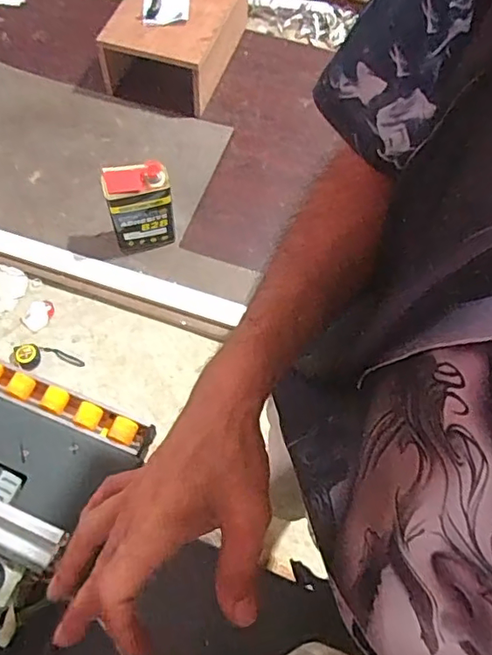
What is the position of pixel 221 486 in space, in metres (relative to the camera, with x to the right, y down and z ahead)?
(-0.015, 0.089, 0.316)

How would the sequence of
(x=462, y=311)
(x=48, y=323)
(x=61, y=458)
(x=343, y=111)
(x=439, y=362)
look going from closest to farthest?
(x=462, y=311) → (x=439, y=362) → (x=343, y=111) → (x=61, y=458) → (x=48, y=323)

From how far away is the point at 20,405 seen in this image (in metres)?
0.618

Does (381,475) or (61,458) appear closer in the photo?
(381,475)

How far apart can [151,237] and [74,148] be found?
17.31 inches

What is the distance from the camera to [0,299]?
1.482m

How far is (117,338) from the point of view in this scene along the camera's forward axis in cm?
146.7

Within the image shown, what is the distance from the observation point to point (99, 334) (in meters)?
1.469

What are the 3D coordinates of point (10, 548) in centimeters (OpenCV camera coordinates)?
(-18.4, 17.1, 42.5)

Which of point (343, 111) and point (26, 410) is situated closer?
point (343, 111)

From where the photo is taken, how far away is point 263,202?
1.654 metres

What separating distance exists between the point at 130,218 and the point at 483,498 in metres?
1.276

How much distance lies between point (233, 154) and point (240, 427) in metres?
1.552

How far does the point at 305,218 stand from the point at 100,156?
147.3 cm

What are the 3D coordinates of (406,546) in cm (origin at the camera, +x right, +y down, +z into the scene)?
(8.5, 11.6, 30.8)

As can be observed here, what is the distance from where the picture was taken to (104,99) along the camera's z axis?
1.778 metres

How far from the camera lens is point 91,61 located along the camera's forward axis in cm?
203.5

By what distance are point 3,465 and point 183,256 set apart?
1.049 m

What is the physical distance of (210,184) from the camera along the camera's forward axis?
5.423 ft

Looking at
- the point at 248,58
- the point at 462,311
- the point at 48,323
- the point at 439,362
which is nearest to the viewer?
the point at 462,311

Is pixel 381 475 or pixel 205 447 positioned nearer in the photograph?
pixel 205 447

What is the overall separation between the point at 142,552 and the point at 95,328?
48.47 inches

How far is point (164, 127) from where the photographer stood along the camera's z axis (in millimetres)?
1760
